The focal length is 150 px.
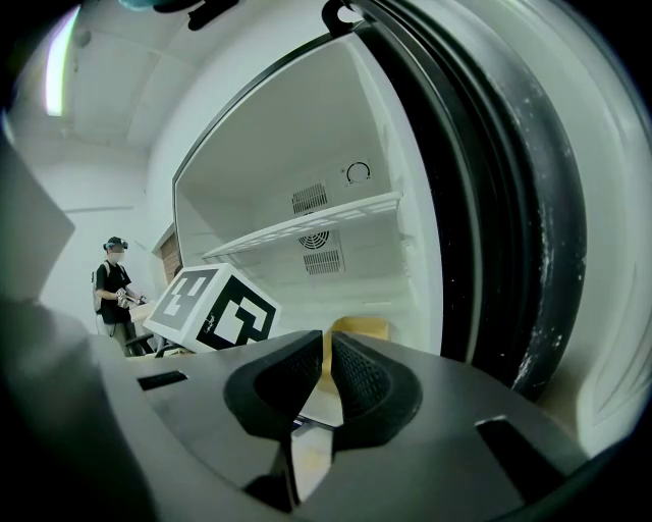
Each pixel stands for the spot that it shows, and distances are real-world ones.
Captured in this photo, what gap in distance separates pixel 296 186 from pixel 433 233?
341 millimetres

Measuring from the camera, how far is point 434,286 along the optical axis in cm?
8.0

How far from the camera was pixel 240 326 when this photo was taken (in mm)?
98

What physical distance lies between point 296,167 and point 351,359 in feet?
1.172

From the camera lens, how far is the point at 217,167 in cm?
22.3

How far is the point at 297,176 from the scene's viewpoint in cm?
33.9

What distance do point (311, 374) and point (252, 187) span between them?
39.3cm

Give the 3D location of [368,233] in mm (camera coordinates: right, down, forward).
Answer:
(83, -46, 302)

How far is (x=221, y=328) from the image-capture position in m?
0.084

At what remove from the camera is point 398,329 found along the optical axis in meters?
0.308

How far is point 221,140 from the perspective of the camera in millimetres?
167

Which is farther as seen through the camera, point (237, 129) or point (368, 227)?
point (368, 227)

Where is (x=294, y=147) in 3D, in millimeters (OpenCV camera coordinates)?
(-56, -193, 235)

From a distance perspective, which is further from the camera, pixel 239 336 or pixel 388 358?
pixel 239 336

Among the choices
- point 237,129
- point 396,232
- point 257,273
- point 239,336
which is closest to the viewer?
point 239,336

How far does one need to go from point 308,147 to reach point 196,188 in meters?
0.245

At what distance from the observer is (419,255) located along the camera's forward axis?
94 millimetres
